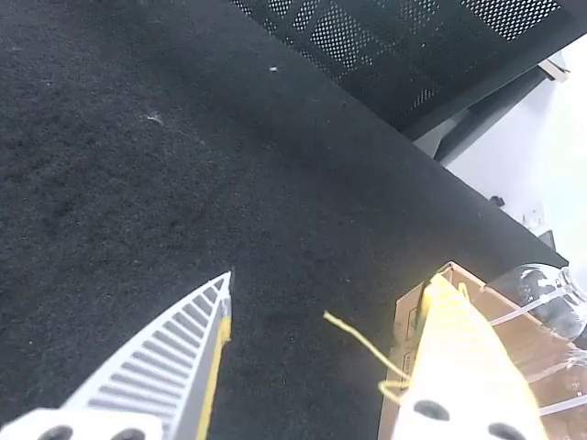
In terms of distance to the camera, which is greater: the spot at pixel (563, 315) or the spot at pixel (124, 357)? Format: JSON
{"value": "spot at pixel (563, 315)"}
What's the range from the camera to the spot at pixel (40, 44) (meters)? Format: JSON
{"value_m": 0.263}
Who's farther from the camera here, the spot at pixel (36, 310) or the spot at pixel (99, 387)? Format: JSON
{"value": "spot at pixel (36, 310)"}
